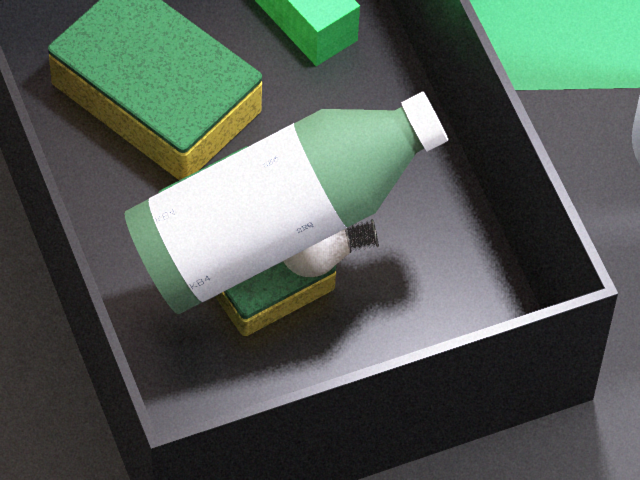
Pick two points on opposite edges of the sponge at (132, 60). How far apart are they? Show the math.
Physical size: about 11.4 cm
Edges: (78, 19), (233, 136)
Apparent size = sqrt((233 - 78)^2 + (136 - 19)^2) = 194 px
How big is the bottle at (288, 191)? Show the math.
Physical size: about 17.6 cm
Edges: (145, 266), (435, 116)
Apparent size = sqrt((435 - 145)^2 + (266 - 116)^2) = 326 px
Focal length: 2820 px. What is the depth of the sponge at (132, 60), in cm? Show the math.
Distance = focal length * physical size / apparent size = 2820 * 11.4 / 194 = 165.7 cm
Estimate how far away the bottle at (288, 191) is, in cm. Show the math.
Distance = focal length * physical size / apparent size = 2820 * 17.6 / 326 = 152.2 cm
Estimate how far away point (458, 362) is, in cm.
147.8
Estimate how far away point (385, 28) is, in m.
1.707
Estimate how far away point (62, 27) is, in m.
1.702
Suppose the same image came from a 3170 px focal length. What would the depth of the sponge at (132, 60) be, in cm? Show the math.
Distance = focal length * physical size / apparent size = 3170 * 11.4 / 194 = 186.3 cm
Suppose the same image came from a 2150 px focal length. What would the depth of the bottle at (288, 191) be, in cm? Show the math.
Distance = focal length * physical size / apparent size = 2150 * 17.6 / 326 = 116.1 cm
